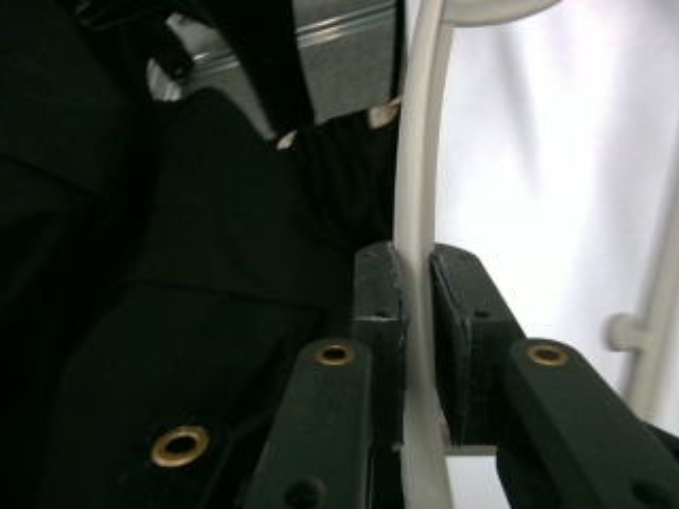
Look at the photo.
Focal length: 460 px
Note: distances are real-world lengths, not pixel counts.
What distance separates point <546, 323> from point <230, 213>? No need to be exact.
=> 200 millimetres.
Between point <202, 66> and point <253, 314>, how far is it? No need to be exact.
=> 1640 millimetres.
Which sits in front relative to the camera, point <230, 213> or point <183, 363>?
=> Point <183, 363>.
Tell me how far into the scene point <102, 211> sits, measured from the camera. No need to be exact.
=> 256 millimetres.
Point <202, 66> or point <253, 314>, farther from camera?
=> Point <202, 66>.
Next: depth of point <482, 153> minus depth of point <546, 323>. No need to be exact.
=> 48 millimetres.
What's the distance between point <482, 153> and point <183, 363>? No need to be exact.
=> 190 millimetres.
